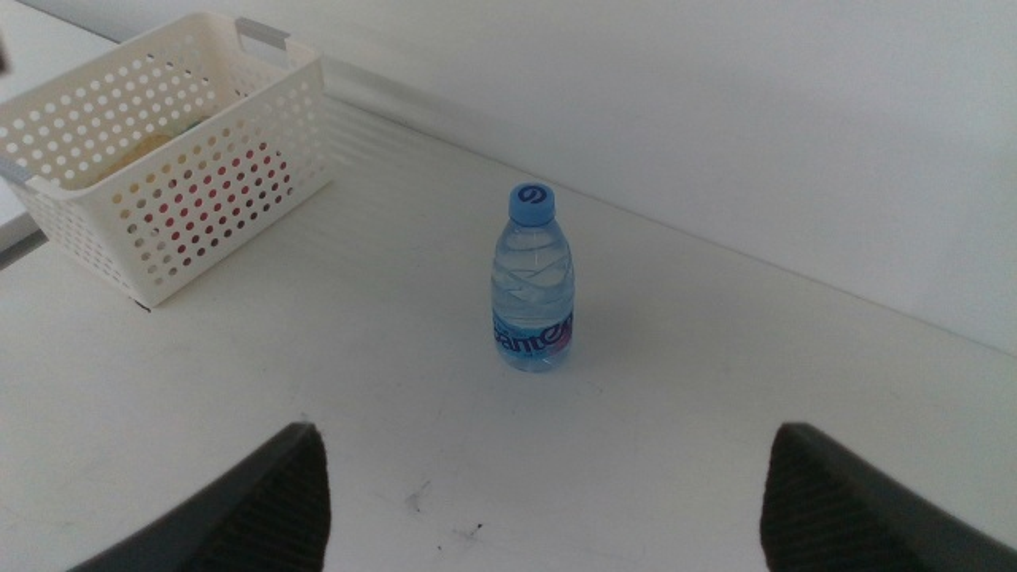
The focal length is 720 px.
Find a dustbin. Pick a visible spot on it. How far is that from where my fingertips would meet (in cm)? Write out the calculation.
Where the fingertips would meet: at (548, 477), depth ≈ 11.9 cm
Dustbin: at (159, 151), depth ≈ 56.0 cm
Forward = object depth - fingertip depth = 56.0 - 11.9 = 44.1 cm
Right of the fingertips ≈ -27.7 cm
Down from the fingertips ≈ -13.5 cm
Total distance = sqrt(forward^2 + right^2 + down^2) = sqrt(44.1^2 + (-27.7)^2 + (-13.5)^2) = 53.8 cm
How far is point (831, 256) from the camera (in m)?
0.643
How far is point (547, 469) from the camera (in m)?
0.536
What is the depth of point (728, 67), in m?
0.583
